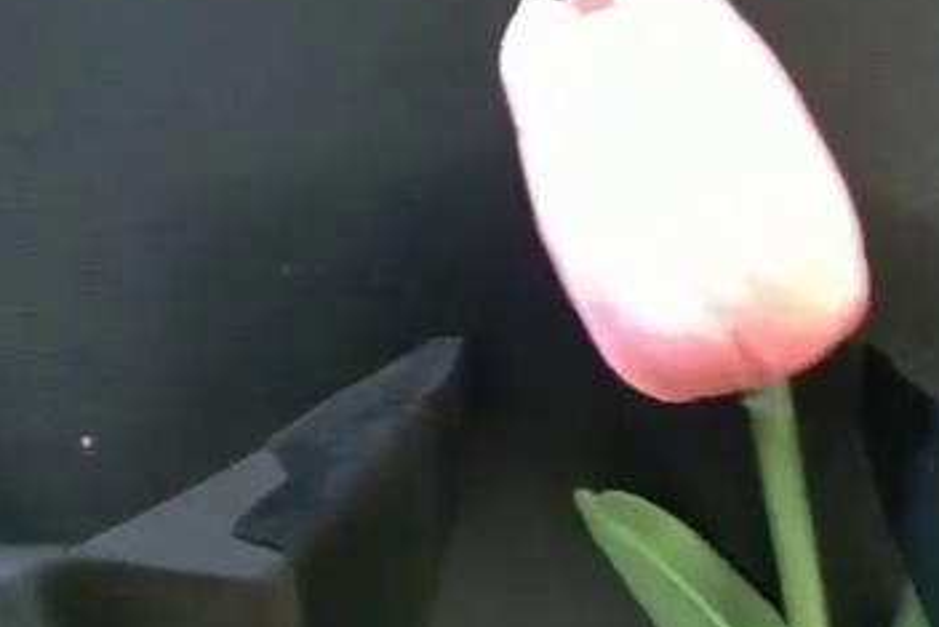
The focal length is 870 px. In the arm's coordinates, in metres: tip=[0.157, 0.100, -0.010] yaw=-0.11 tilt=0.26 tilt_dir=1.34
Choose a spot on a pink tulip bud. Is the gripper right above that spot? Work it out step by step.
Pink tulip bud: at (694, 217)
Where the gripper would land: (677, 385)
Gap right in the image: about -0.003 m
Gap up in the image: about 0.023 m
Image right, in the arm's axes = (cos(yaw), sin(yaw)) = (cos(-0.11), sin(-0.11)) = (0.994, -0.110)
Image up, in the arm's axes = (-sin(yaw), cos(yaw)) = (0.110, 0.994)
Move = gap right * image right + gap up * image up = -0.003 * (0.994, -0.110) + 0.023 * (0.110, 0.994) = (0.000, 0.023) m
New position = tip + move = (0.157, 0.100) + (0.000, 0.023) = (0.157, 0.123) m
Length of the move = sqrt(0.000^2 + 0.023^2) = 0.023 m
Lined up (within 0.02 m)? 0.023 >= 0.02, so no
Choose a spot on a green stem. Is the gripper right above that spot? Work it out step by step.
Green stem: at (809, 585)
Where the gripper would land: (677, 385)
Gap right in the image: about 0.016 m
Gap up in the image: about -0.023 m
Image right, in the arm's axes = (cos(yaw), sin(yaw)) = (cos(-0.11), sin(-0.11)) = (0.994, -0.110)
Image up, in the arm's axes = (-sin(yaw), cos(yaw)) = (0.110, 0.994)
Move = gap right * image right + gap up * image up = 0.016 * (0.994, -0.110) + (-0.023) * (0.110, 0.994) = (0.013, -0.025) m
New position = tip + move = (0.157, 0.100) + (0.013, -0.025) = (0.170, 0.075) m
Length of the move = sqrt(0.013^2 + (-0.025)^2) = 0.028 m
Lined up (within 0.02 m)? 0.028 >= 0.02, so no
